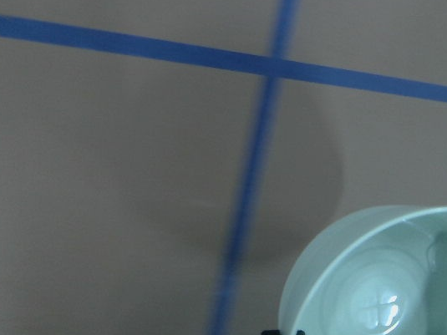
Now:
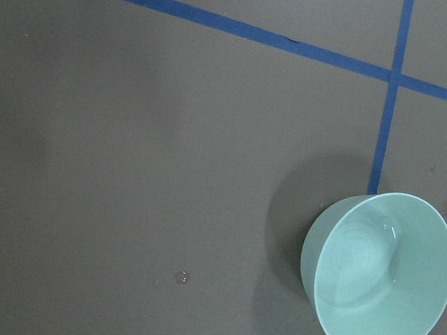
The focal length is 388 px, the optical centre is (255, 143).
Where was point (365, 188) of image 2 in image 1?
out of view
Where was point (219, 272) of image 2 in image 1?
out of view
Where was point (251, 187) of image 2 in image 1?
out of view
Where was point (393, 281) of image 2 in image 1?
out of view
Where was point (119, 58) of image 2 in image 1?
out of view
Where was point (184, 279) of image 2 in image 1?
out of view
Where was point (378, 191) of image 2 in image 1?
out of view
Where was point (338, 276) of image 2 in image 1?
out of view
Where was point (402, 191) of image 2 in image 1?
out of view
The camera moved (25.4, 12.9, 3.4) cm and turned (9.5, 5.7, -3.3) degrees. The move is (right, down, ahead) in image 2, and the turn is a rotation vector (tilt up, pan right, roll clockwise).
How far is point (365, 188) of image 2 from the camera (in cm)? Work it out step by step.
Match in image 1: out of view, so can't triangulate
Depth by eye ≈ 31.3 cm
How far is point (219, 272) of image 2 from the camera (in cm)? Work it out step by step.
Match in image 1: out of view, so can't triangulate
Depth by eye ≈ 27.8 cm
